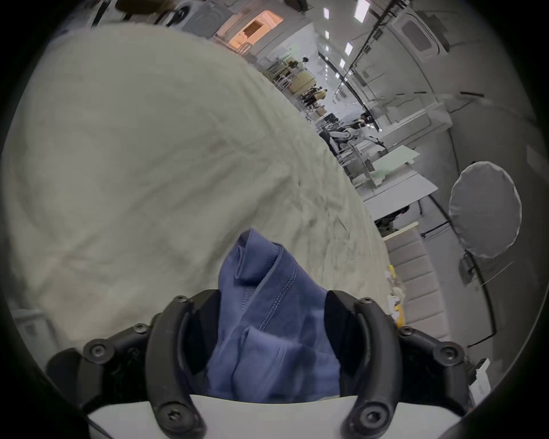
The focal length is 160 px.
**Check: the point at (384, 133) nearer than 9 meters to camera? Return a boolean.**
True

**Say which is nearer to the lens: the point at (147, 158) or the point at (402, 175).**
The point at (147, 158).

**Does the point at (397, 132) lie beyond 9 meters of the camera? Return a boolean.**
False

**In three-dimensional space, how far apart are the point at (402, 175) and the point at (369, 260)? In meters, please.**
About 3.84 meters.

**How far does the camera sit from the point at (164, 242)? In meters, please.**
About 0.09 meters.

**I'd like the distance from the camera to the point at (349, 155). In meters, please.**
About 4.05 meters.

**Distance of the point at (369, 260) from the lens? In meters, please.**
About 0.51 meters.

